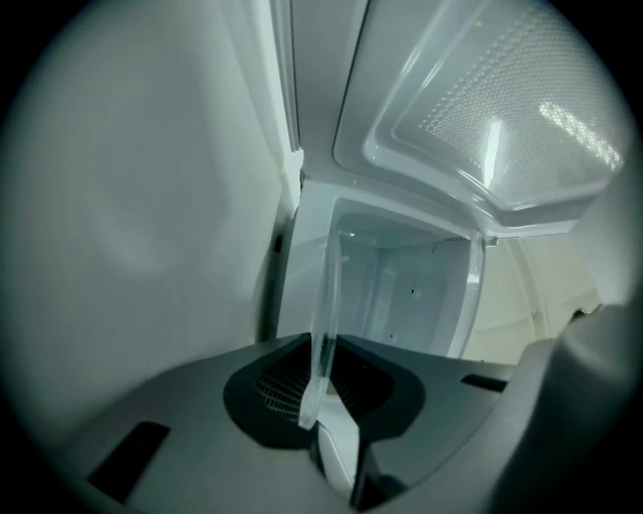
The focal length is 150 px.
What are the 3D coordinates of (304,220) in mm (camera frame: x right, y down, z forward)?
(-13, -28, 113)

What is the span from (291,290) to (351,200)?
0.284ft

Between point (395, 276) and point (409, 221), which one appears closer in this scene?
point (409, 221)

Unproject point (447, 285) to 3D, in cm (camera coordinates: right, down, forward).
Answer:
(16.4, 3.8, 16.2)

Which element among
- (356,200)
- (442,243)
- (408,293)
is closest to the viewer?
(356,200)

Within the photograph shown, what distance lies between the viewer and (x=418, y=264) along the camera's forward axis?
0.784 feet

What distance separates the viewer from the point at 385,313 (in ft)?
1.09

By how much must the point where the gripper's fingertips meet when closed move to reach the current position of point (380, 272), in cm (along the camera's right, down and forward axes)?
(14.0, -1.4, 25.6)

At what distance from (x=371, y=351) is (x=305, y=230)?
91 millimetres

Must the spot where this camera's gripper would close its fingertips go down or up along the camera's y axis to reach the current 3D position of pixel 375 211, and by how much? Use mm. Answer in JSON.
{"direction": "up", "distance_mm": 96}

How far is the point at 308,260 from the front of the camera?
0.368ft

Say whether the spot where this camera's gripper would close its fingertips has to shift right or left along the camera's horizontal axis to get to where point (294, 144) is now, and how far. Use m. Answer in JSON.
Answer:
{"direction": "left", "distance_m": 0.023}

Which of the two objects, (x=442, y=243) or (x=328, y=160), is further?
(x=442, y=243)

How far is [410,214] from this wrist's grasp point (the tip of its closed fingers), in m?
0.12

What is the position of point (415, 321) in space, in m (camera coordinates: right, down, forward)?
(0.163, 0.113, 0.227)

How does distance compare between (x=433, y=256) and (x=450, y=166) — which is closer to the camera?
(x=450, y=166)

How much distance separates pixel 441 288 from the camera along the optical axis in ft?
0.57

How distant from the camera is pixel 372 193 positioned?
0.12 metres

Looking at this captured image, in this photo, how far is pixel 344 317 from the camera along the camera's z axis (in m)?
0.38

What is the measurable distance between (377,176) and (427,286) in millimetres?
206

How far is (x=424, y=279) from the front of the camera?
221 millimetres

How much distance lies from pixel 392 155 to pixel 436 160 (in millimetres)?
28

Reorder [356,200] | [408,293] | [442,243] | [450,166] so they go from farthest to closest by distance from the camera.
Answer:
[408,293]
[442,243]
[356,200]
[450,166]

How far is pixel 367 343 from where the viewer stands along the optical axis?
8.1 centimetres

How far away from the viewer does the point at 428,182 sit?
80mm

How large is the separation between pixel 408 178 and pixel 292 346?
128 millimetres
